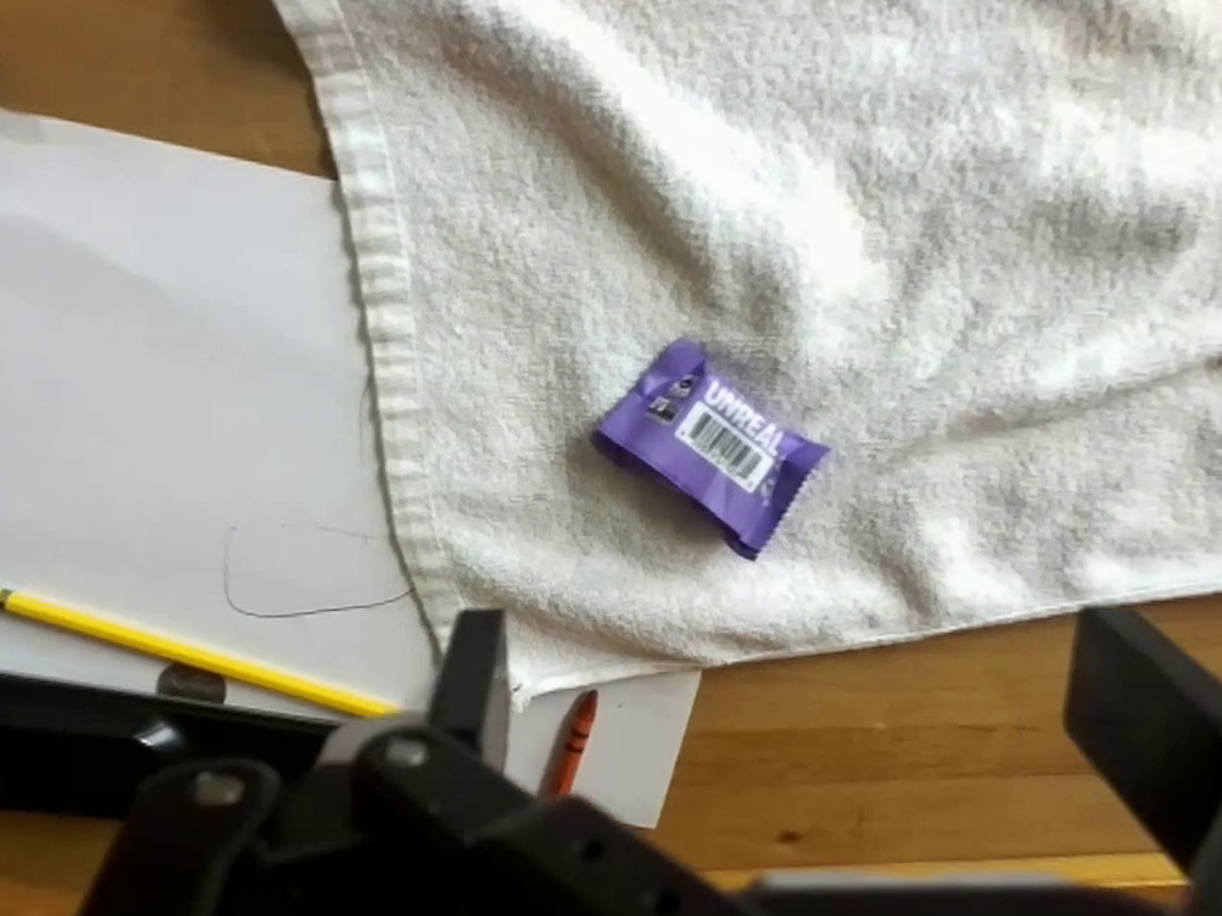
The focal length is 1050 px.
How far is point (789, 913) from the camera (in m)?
0.092
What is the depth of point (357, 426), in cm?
35.8
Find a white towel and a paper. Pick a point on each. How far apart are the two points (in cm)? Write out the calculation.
White towel: at (1038, 275), depth ≈ 35.0 cm
Paper: at (130, 347), depth ≈ 34.5 cm
Gap in the image plane ≈ 30.0 cm
Depth gap = 35.0 - 34.5 = 0.5 cm
Distance = √(gap in the image plane² + depth gap²) = √(30.0² + 0.5²) = 30.0 cm
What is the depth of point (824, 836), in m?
0.429
